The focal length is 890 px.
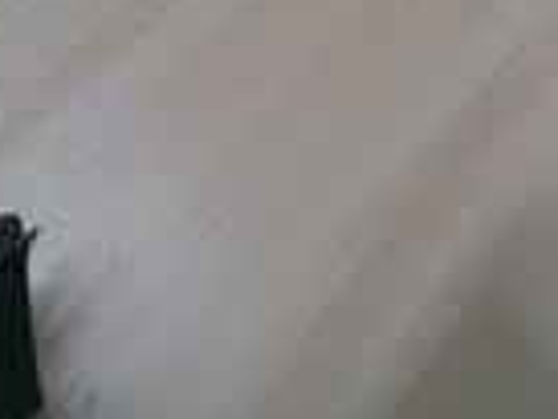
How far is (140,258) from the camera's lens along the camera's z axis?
113mm

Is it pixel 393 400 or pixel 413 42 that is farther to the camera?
pixel 413 42

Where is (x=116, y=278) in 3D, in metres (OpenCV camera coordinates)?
(-0.020, 0.009, 0.111)

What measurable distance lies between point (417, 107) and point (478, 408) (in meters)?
0.042

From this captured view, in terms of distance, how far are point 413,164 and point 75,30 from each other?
5.1cm

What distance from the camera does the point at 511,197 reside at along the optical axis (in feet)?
0.399

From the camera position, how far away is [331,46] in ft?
0.419

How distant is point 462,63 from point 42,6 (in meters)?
0.061

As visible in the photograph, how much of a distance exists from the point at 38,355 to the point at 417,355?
0.153 feet

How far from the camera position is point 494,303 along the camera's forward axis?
0.116 metres

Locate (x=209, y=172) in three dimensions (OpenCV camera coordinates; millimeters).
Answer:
(-9, -5, 118)

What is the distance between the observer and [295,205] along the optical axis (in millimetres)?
118

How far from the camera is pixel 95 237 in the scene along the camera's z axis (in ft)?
0.370

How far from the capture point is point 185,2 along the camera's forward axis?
128mm

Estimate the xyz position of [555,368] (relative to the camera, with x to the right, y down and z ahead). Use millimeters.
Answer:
(36, 20, 114)

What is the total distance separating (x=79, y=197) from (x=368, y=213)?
3.8 centimetres

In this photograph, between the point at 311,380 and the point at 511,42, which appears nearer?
the point at 311,380

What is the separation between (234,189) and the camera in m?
0.118

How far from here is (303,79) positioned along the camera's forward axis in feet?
0.410
